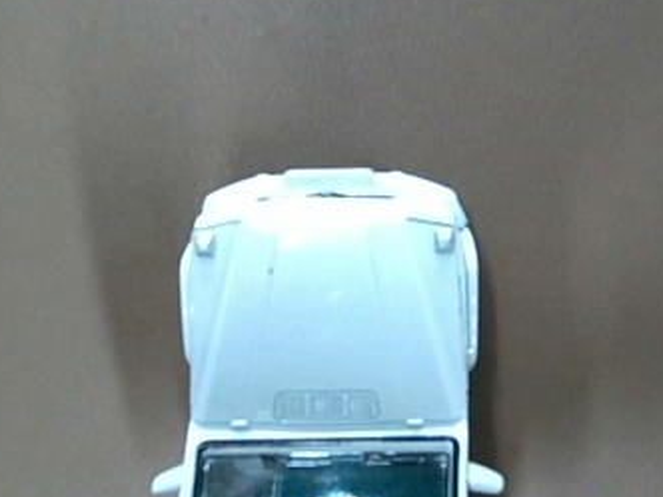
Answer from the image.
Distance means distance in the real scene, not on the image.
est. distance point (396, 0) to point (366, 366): 0.07m.
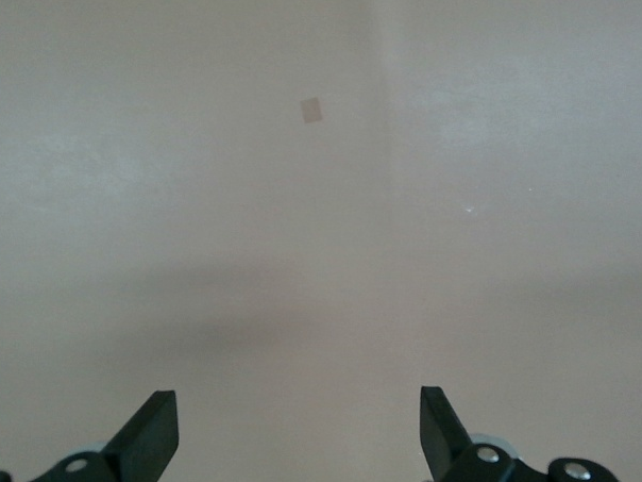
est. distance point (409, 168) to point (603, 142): 0.25m.
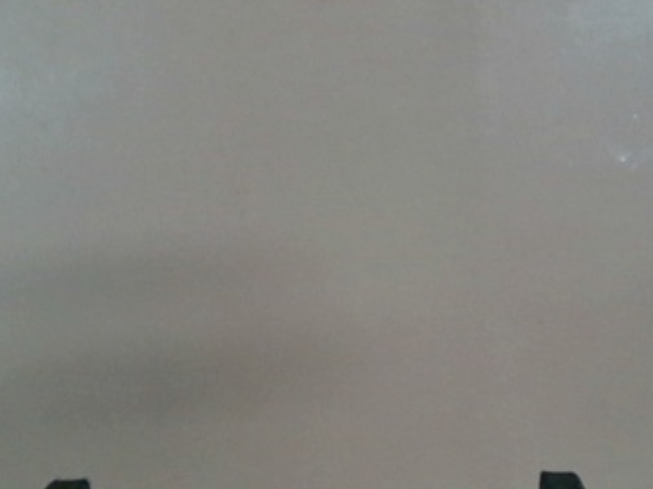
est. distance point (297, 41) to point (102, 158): 0.17m.
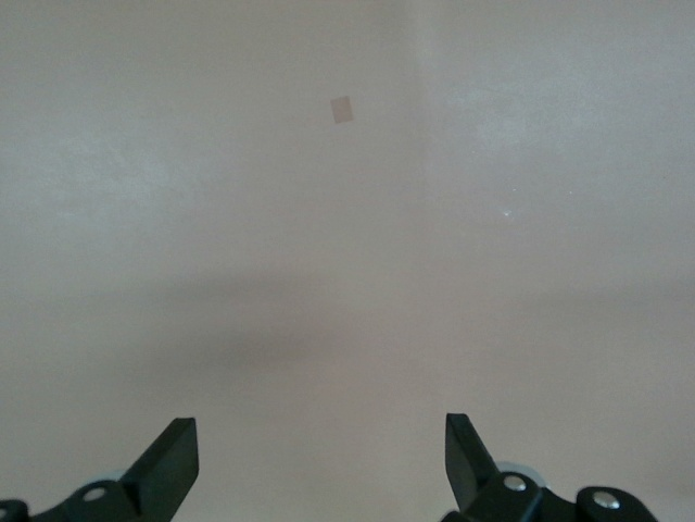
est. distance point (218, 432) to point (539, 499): 0.59m.
